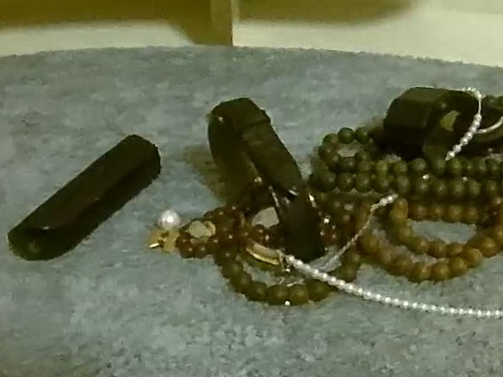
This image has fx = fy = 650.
With the gripper camera view in mind, would the black oblong case at (83, 197) be wider than 5.6 cm?
[A] No
[B] Yes
A
Which side of the image would the black watch move toward on its way to the black oblong case at (83, 197), the left or the right?
[A] right
[B] left
B
In screen terms, is the black watch up or down from the black oblong case at (83, 197)?
[A] up
[B] down
A
